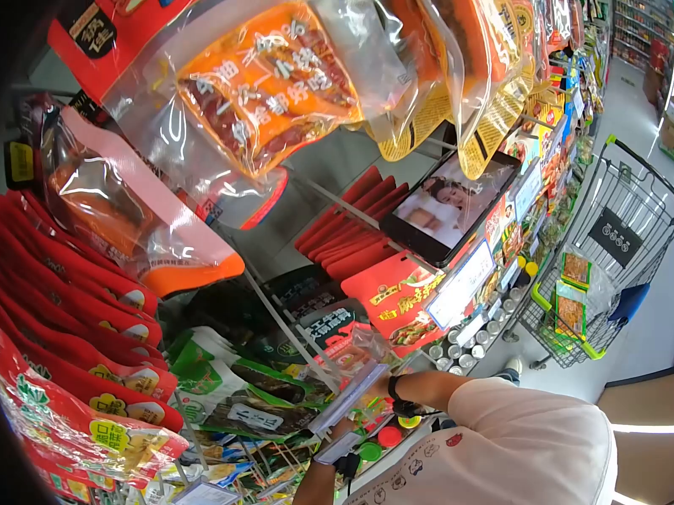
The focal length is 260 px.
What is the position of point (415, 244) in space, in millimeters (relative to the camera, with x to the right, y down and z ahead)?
(66, -7, 214)

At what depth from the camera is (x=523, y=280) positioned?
3.279 ft

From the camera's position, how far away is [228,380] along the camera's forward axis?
10.04 inches

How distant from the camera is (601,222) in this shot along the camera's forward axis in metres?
0.631

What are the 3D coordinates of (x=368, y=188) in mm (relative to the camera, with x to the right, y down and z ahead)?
(41, -84, 334)

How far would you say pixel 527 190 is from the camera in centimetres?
22.0

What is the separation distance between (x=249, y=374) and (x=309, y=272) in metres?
0.169

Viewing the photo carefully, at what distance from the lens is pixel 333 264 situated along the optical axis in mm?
298

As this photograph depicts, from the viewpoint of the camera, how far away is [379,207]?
1.009 ft

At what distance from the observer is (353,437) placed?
1.093 feet

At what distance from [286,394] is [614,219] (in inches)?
47.53

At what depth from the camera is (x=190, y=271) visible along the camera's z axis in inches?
4.39

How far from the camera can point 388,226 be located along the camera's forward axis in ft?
0.773

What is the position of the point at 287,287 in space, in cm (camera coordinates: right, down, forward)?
(-6.4, 4.5, 32.7)
